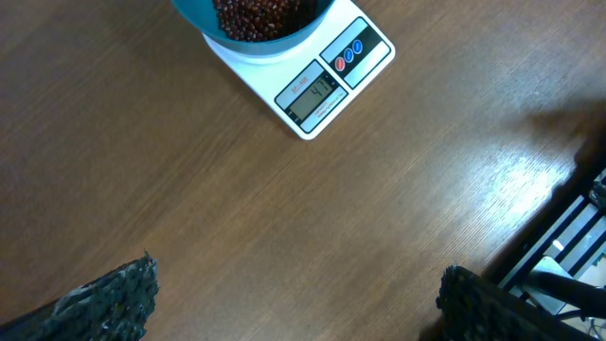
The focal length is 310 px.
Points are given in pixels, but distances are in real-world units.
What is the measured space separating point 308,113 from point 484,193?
0.23m

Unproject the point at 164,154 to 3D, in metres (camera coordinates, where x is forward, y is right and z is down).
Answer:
(0.361, -0.164, -0.019)

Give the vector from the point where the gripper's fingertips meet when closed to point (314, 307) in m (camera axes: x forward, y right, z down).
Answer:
(0.255, 0.014, 0.122)

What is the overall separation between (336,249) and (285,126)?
6.12 inches

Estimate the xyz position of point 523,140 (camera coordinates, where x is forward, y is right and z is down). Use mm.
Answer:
(367, 264, -37)

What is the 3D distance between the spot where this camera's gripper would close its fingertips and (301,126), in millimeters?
266

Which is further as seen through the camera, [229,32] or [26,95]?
[26,95]

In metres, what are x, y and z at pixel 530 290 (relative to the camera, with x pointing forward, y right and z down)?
(0.332, 0.248, 0.130)

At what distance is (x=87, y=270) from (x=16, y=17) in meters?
0.32

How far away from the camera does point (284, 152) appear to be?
363mm

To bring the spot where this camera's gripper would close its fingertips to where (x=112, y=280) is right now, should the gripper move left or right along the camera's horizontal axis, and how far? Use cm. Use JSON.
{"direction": "left", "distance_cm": 4.7}

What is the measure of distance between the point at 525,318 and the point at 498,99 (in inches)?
14.89

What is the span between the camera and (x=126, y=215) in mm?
356

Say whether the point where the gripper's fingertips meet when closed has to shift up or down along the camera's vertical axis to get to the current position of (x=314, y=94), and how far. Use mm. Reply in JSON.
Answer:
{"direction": "up", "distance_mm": 121}

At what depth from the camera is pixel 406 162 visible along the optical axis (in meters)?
0.36

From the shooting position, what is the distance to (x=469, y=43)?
1.230 feet

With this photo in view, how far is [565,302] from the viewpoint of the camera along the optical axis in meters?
0.30

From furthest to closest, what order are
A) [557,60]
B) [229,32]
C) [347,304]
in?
[557,60], [347,304], [229,32]

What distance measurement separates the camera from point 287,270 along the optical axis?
353 millimetres

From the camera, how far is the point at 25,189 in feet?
1.17

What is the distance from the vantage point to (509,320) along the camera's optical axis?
0.07 m

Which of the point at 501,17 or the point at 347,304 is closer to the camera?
the point at 347,304

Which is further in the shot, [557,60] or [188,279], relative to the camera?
[557,60]

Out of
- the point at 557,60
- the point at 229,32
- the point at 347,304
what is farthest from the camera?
the point at 557,60

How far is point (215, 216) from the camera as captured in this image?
1.169 ft

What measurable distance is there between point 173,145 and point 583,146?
1.614 ft

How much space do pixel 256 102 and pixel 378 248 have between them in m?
0.22
